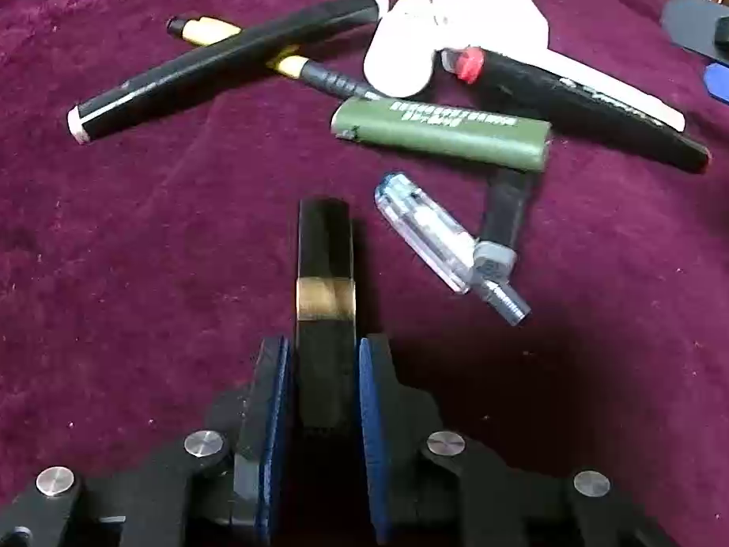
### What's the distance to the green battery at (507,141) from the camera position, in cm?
15.2 cm

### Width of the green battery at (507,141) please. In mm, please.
18 mm

